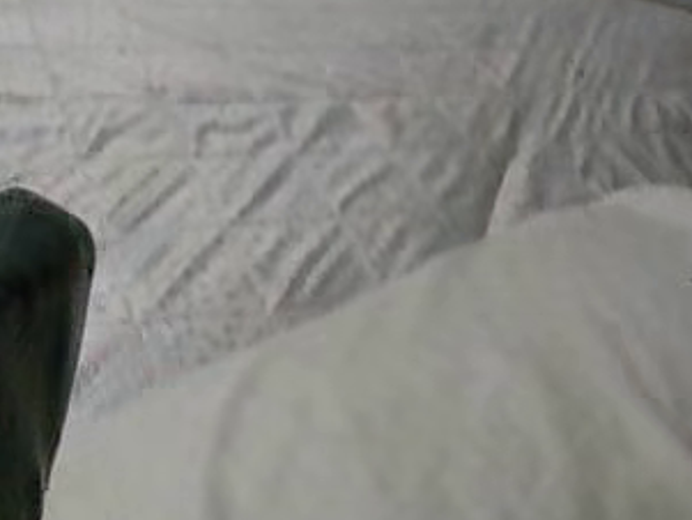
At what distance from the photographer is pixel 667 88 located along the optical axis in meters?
1.074

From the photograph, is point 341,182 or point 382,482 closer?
point 382,482

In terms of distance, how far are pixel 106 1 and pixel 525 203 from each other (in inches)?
19.27

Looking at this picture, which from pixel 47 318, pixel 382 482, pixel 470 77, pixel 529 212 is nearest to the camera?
pixel 47 318

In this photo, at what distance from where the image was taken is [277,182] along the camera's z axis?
79.6cm

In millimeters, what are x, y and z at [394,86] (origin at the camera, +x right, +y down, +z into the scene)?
(50, -177, 961)

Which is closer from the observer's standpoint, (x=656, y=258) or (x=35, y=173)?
(x=656, y=258)

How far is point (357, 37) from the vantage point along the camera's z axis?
1032 millimetres

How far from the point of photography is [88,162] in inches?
30.11

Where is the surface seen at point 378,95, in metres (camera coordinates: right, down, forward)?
(0.032, -0.165, 0.943)

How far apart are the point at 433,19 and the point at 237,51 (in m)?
0.271

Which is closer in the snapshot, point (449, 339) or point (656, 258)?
point (449, 339)

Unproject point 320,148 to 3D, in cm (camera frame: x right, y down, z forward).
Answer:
(-2.3, -10.0, 85.0)

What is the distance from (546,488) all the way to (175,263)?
14.81 inches

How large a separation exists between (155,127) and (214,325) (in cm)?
24.4

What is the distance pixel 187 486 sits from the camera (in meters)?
0.386

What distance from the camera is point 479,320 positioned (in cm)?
48.8

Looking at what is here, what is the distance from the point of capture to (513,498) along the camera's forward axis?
0.388 m

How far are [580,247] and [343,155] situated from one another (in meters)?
0.320

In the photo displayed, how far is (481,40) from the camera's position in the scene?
3.554 feet

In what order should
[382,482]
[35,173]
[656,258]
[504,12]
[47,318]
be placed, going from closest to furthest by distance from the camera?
[47,318] → [382,482] → [656,258] → [35,173] → [504,12]

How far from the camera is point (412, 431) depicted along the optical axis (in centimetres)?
41.2

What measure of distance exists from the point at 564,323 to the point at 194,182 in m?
0.383
